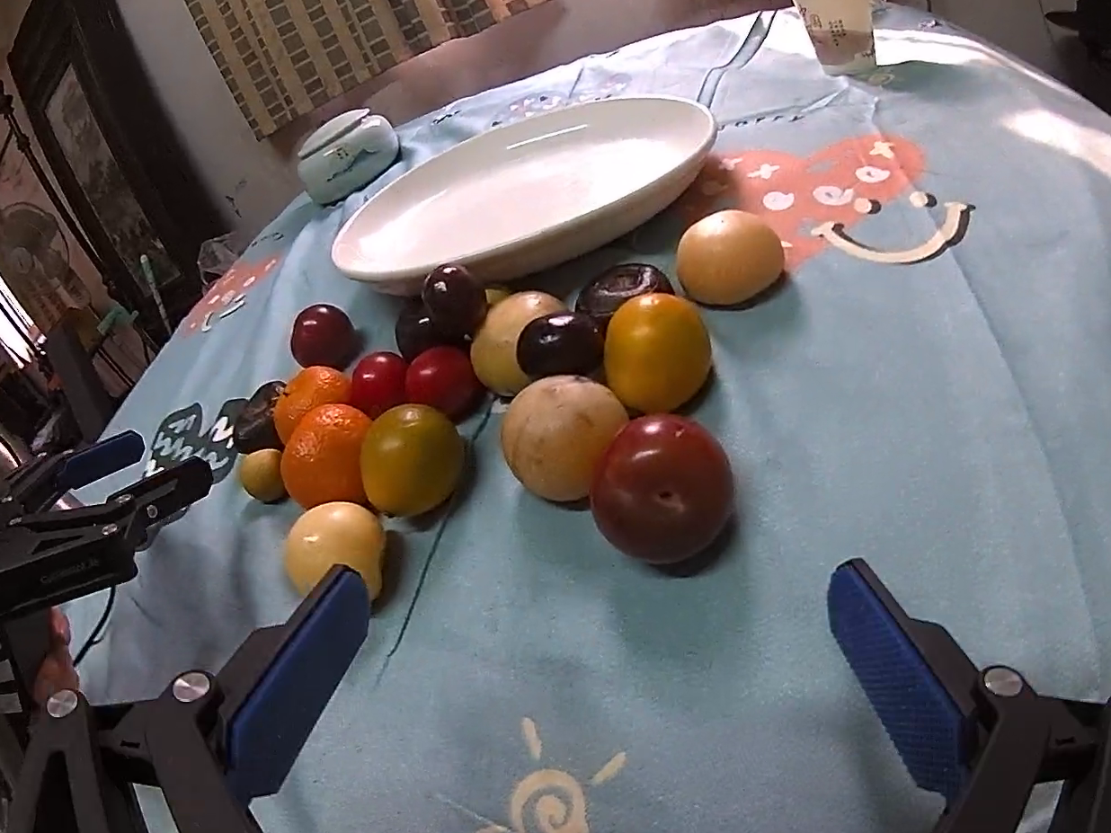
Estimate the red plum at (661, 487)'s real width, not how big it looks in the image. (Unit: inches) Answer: 1.5 in
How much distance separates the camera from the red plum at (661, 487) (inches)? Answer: 5.4 in
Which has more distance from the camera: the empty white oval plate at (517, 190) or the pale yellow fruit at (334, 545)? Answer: The empty white oval plate
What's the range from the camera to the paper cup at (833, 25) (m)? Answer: 0.337 m
